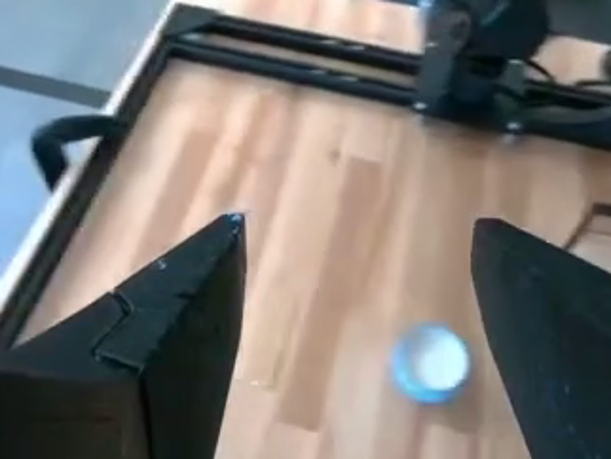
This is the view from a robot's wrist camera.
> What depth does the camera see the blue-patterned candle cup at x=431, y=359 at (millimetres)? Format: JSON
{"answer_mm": 526}
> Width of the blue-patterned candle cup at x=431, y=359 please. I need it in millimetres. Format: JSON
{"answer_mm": 66}
